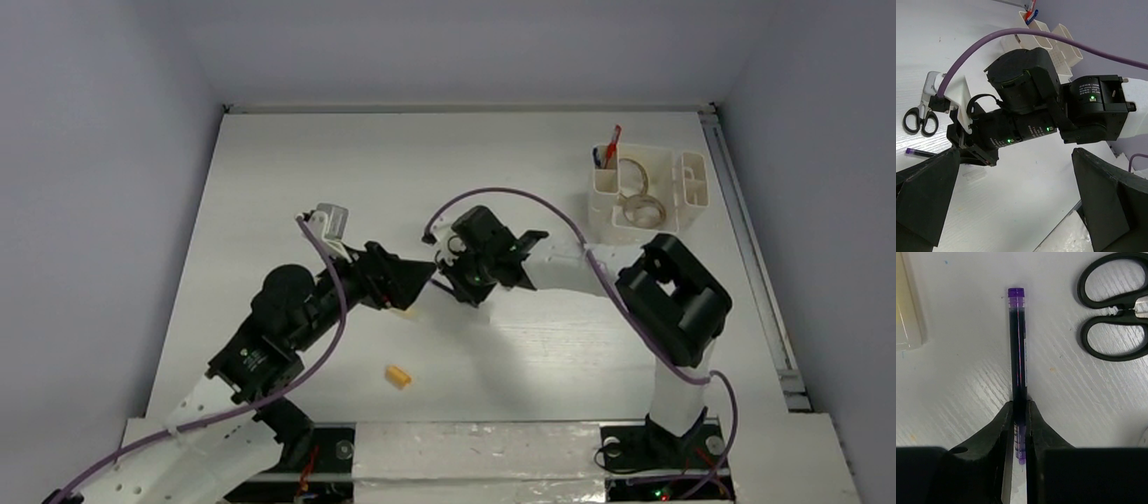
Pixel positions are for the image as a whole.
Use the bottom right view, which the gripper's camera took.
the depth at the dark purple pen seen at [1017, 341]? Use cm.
I'd say 13.3 centimeters.
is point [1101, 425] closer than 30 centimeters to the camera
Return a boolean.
true
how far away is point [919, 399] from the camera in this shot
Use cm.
Point [919, 399] sits about 15.5 centimeters away.
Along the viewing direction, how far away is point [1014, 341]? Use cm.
About 13.4 centimeters from the camera.
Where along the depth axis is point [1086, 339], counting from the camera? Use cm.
About 12.9 centimeters from the camera.
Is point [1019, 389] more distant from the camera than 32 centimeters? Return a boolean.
false
